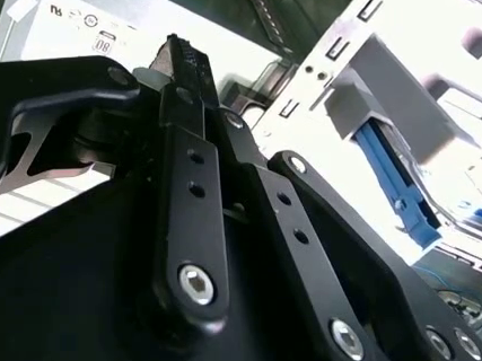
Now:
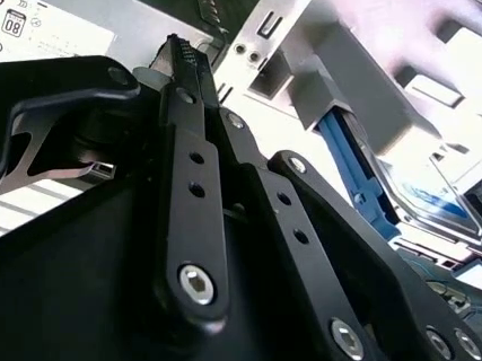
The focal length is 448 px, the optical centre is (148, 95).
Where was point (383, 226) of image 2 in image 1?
[424, 230]
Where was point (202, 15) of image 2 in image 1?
[269, 37]
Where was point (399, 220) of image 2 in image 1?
[439, 225]
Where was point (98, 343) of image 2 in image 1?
on the gripper
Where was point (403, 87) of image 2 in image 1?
[436, 100]
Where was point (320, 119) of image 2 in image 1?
[356, 129]
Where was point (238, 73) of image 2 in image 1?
[306, 91]
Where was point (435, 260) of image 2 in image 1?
[472, 263]
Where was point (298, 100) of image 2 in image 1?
[334, 111]
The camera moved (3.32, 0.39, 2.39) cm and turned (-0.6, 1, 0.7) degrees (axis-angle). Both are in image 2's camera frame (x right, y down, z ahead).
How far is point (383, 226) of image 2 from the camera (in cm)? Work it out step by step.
Same point in image 1: (424, 230)
Lens distortion: small
With the camera's turn undone = (424, 230) rotated by (0.6, -1, -0.7) degrees = (414, 220)
Shift in x = 414 − 383 = 31 px
Pixels from centre = 414 − 148 = 266 px
Depth = (focal length × move right − pixels from centre × move ahead) / shift = (448 × 3.32 − 266 × 2.39) / 31 = (1487.36 − 635.74) / 31 = 851.62 / 31 = 27.5 cm
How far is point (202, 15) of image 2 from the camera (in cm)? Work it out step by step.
Same point in image 1: (269, 37)
Lens distortion: small
With the camera's turn undone = (269, 37) rotated by (0.6, -1, -0.7) degrees = (260, 31)
Shift in x = 260 − 202 = 58 px
Pixels from centre = 260 − 148 = 112 px
Depth = (focal length × move right − pixels from centre × move ahead) / shift = (448 × 3.32 − 112 × 2.39) / 58 = (1487.36 − 267.68) / 58 = 1219.68 / 58 = 21.0 cm
